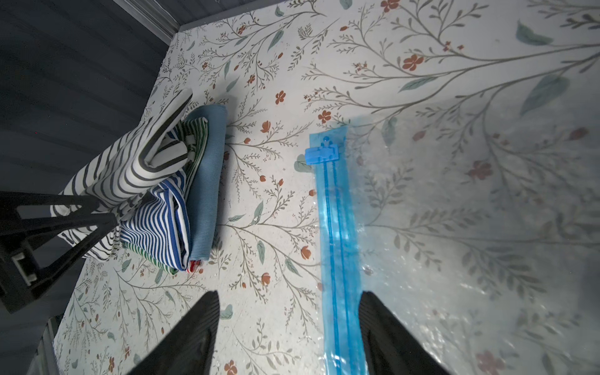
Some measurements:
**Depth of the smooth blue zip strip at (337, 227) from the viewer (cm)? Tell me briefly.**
Roughly 18.0 cm.

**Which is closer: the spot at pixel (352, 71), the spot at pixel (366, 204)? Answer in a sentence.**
It looks like the spot at pixel (366, 204) is nearer.

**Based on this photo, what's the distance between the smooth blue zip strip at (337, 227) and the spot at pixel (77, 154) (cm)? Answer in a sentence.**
That's roughly 59.1 cm.

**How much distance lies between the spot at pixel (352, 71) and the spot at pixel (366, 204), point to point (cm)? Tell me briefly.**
~13.8 cm

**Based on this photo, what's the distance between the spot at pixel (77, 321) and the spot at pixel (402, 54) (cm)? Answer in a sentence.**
I get 66.7 cm.

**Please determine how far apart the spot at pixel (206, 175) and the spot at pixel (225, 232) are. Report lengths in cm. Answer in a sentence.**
I'd say 7.0 cm.

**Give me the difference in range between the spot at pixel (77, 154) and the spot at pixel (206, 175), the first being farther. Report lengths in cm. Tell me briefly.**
Close to 20.4 cm.

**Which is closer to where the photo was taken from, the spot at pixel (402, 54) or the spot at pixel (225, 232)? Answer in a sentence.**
The spot at pixel (402, 54) is closer to the camera.

